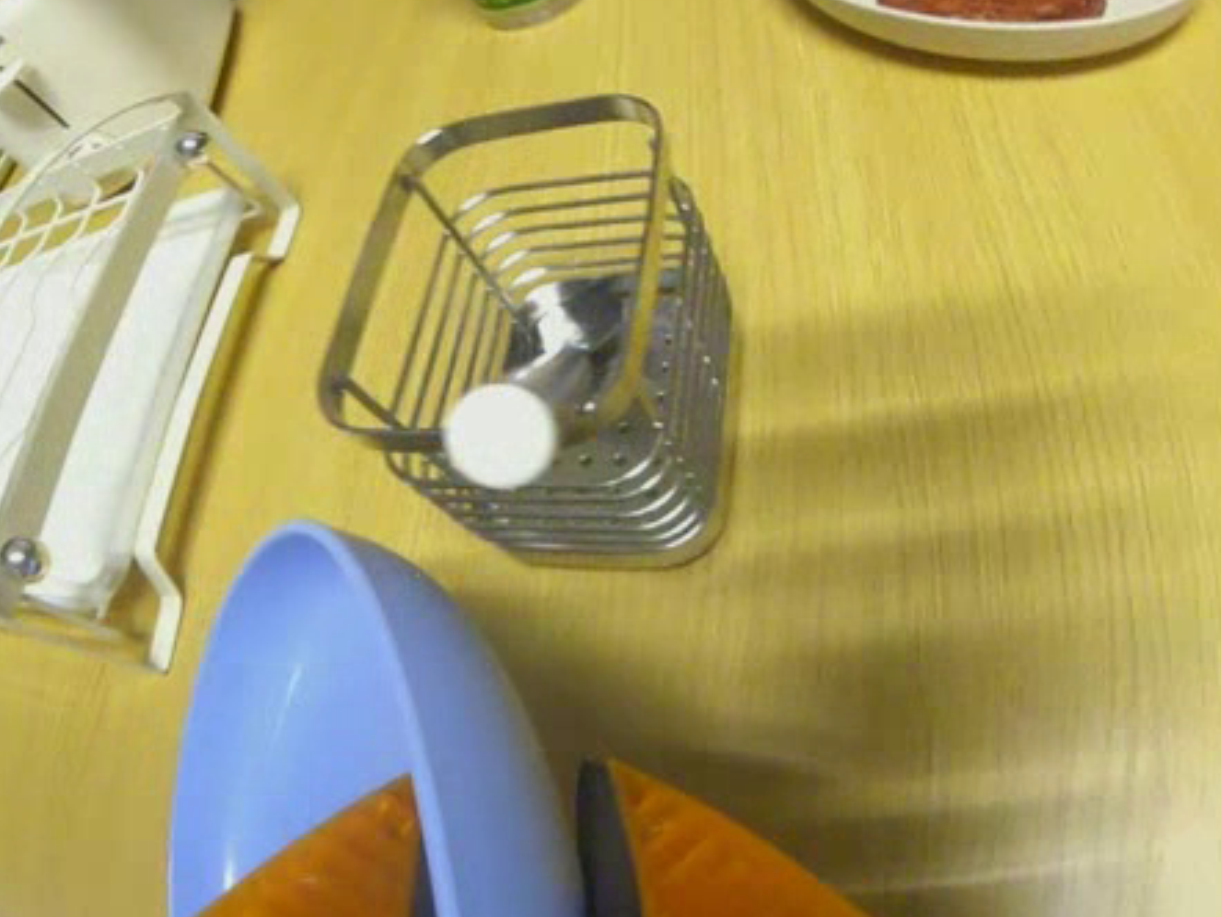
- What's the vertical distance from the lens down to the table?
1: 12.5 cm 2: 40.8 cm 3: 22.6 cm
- 3
